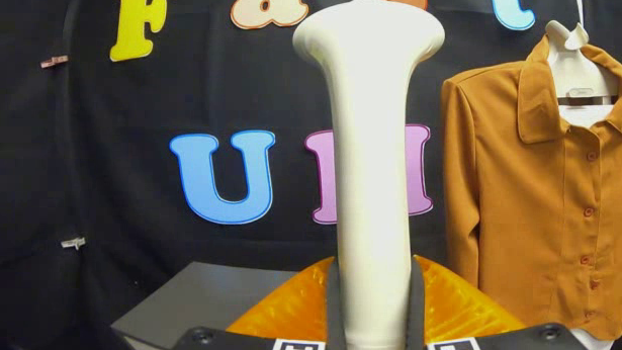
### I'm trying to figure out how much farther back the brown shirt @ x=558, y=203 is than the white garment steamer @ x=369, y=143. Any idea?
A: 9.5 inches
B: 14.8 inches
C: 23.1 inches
A

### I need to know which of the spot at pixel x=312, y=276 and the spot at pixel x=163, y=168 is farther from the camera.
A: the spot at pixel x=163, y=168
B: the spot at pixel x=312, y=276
A

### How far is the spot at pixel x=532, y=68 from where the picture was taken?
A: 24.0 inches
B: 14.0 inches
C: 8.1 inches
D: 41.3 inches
B

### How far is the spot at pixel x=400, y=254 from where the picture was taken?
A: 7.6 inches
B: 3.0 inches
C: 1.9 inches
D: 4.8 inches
D

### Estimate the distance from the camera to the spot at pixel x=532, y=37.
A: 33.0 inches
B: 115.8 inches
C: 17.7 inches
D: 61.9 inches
A

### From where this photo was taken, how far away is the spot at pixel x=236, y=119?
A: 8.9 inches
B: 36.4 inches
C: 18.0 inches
B

